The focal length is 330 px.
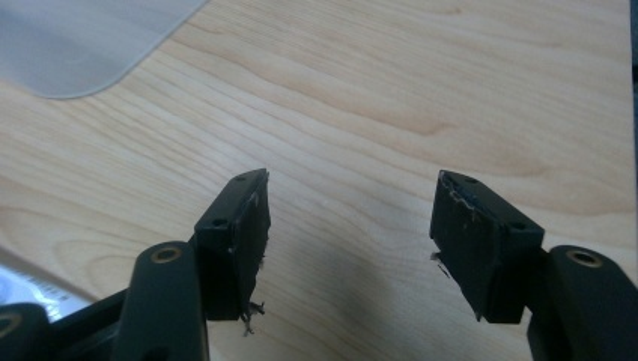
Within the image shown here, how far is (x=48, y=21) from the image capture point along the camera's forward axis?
0.18 metres

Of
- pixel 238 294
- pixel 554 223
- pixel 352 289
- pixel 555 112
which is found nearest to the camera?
pixel 238 294

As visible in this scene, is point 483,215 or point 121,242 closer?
point 483,215

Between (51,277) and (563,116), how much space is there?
246mm

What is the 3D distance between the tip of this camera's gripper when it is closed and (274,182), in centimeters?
4.1

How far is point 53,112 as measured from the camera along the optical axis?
0.15 m

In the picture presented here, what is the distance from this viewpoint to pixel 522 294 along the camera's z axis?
72 mm

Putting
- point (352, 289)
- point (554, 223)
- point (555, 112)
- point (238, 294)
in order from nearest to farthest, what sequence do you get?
point (238, 294), point (352, 289), point (554, 223), point (555, 112)

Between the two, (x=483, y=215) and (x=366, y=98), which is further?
(x=366, y=98)

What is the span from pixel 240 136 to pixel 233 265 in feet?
0.30

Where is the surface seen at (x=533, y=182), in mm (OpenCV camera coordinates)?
(102, 1, 153)

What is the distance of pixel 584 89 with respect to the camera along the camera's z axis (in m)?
0.19

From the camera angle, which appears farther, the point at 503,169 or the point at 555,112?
the point at 555,112

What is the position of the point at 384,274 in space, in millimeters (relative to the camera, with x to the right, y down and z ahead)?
(26, 37, 127)

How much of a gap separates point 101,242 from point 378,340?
110mm

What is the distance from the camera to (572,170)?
15.9 cm

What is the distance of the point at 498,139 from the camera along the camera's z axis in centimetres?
16.4

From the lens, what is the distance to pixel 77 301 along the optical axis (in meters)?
0.11

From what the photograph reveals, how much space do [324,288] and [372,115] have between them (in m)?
0.09

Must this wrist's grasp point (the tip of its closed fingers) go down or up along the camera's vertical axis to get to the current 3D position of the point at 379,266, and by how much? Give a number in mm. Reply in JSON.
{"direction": "down", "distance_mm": 28}

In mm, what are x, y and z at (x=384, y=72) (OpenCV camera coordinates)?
(36, -59, 178)

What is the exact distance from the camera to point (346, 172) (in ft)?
0.48

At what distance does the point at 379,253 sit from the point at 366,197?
2.5 cm

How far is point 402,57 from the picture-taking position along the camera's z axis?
18.5cm

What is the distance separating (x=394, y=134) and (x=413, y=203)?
3.7cm

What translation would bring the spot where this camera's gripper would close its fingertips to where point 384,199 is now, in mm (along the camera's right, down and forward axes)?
(20, 2, 30)

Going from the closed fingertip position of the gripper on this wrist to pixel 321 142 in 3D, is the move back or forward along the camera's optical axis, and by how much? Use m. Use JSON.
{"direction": "forward", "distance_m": 0.042}
